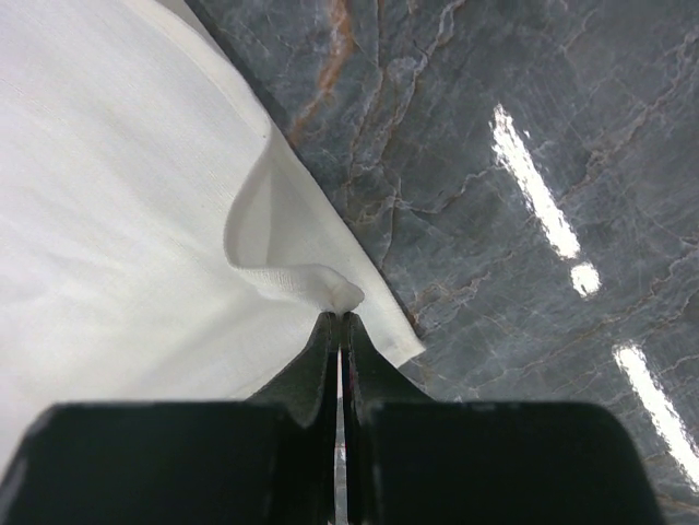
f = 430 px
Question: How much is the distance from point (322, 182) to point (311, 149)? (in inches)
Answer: 0.5 inches.

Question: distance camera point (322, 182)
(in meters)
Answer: 0.168 meters.

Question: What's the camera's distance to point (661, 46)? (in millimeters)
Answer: 128 millimeters.

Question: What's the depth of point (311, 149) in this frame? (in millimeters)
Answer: 164 millimeters.

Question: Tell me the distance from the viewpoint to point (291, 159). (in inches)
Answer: 6.6 inches.

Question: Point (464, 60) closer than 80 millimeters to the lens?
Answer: No.

